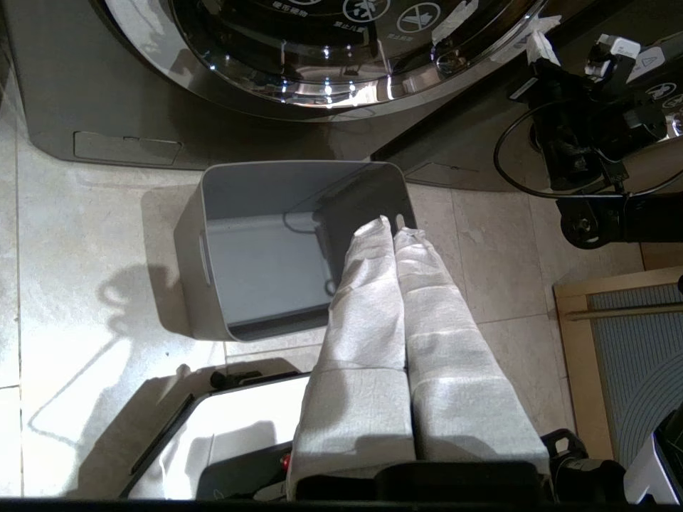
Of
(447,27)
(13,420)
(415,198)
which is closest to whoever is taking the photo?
(447,27)

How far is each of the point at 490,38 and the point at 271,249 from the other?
0.60 m

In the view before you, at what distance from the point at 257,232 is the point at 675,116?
93.8 cm

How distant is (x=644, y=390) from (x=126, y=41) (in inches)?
56.25

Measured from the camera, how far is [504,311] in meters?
1.34

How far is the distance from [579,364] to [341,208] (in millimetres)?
929

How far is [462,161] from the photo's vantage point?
43.70 inches

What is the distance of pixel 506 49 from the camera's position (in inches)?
26.22

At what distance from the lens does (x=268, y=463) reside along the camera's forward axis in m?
0.69

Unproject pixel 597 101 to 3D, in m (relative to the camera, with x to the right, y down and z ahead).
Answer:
(0.288, -0.174, 0.512)

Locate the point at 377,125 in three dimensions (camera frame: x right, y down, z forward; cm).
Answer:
(7.0, -25.3, 89.6)

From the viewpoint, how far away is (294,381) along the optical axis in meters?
0.72

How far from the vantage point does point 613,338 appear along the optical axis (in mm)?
1311

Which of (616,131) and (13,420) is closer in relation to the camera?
(616,131)

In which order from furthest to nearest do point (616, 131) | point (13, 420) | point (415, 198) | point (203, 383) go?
point (415, 198) → point (203, 383) → point (13, 420) → point (616, 131)

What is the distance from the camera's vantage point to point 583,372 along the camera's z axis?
1.38 metres

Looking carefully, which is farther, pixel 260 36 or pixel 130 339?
pixel 130 339

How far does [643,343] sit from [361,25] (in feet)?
3.83

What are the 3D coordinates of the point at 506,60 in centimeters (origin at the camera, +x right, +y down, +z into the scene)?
(24.8, -29.5, 69.1)

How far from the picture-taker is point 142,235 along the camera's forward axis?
2.959 feet

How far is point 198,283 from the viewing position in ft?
2.51

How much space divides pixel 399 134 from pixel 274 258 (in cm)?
38.0
